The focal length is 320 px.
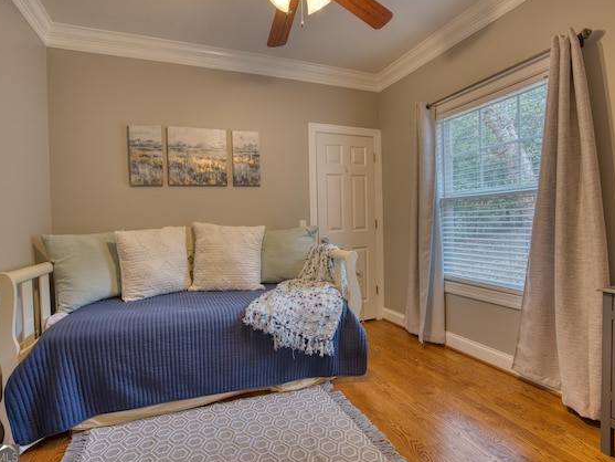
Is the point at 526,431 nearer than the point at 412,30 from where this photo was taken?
Yes

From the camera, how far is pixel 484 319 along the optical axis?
2.24 meters

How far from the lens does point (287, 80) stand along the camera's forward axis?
2853 mm

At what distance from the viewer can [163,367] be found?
1.59 meters

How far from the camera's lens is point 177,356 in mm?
1613

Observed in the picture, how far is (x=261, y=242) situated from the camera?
2358 millimetres

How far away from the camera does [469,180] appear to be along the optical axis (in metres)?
2.36

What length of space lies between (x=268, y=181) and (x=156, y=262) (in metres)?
1.19

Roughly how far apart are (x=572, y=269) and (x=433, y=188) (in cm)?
108

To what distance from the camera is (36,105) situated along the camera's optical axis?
2029 millimetres

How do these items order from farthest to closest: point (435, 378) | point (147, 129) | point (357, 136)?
point (357, 136) → point (147, 129) → point (435, 378)

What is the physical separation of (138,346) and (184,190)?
1.34 meters

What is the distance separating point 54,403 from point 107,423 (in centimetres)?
27

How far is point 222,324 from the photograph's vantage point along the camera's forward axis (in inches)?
66.6

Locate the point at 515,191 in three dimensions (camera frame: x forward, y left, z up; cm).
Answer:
(203, -131, 25)

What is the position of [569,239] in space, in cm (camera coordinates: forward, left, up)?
(166, -134, -4)

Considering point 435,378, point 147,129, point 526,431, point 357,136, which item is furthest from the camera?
point 357,136

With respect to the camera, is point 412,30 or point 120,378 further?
point 412,30

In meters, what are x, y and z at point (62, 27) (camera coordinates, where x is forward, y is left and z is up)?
(2.18, 1.70, 1.41)

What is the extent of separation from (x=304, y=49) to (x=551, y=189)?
2.03 m

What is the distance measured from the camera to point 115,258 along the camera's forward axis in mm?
2043

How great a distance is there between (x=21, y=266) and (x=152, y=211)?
87 centimetres

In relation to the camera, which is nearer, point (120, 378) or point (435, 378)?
point (120, 378)
